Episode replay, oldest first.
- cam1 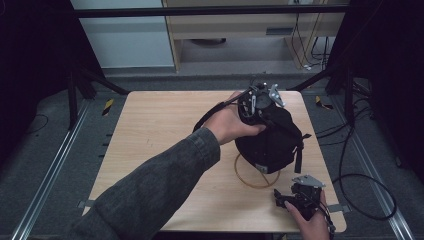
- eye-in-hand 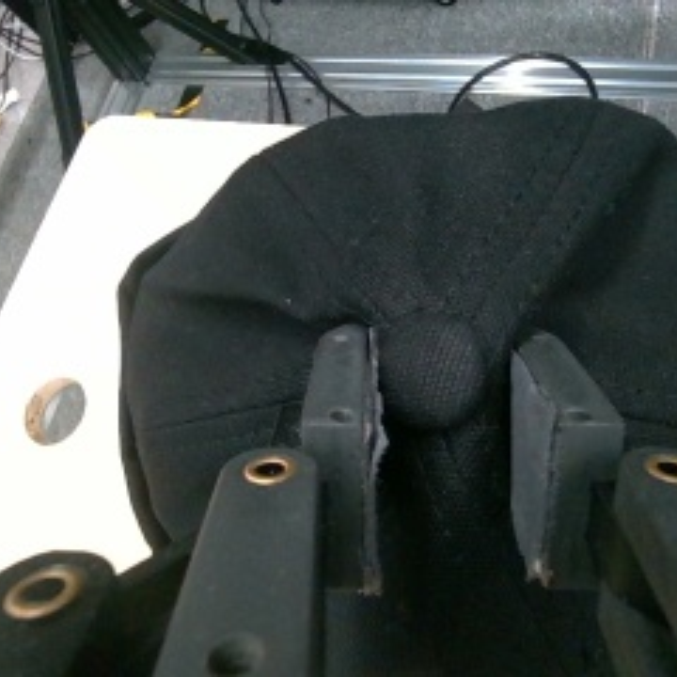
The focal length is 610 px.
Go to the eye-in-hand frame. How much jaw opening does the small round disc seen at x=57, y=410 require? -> About 0.050 m across.
